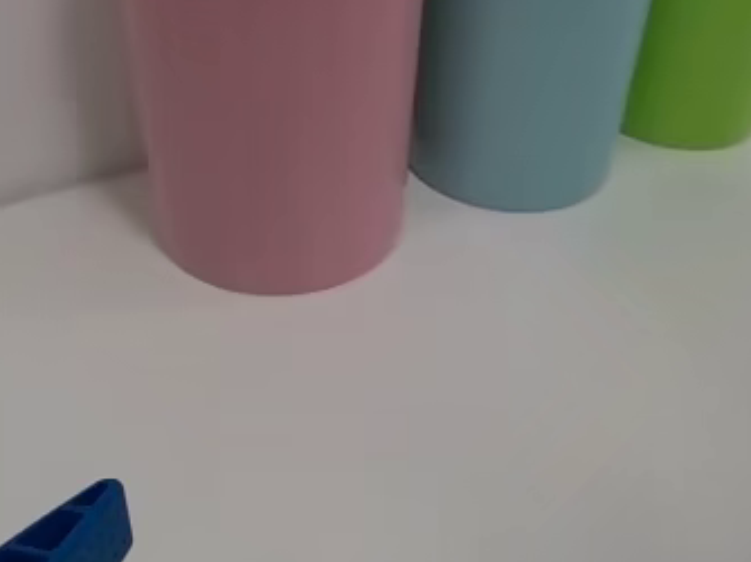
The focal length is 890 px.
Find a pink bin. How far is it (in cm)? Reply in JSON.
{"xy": [270, 3], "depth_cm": 39.4}
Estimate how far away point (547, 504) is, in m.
0.402
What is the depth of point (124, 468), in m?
0.400
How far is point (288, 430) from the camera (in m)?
0.426
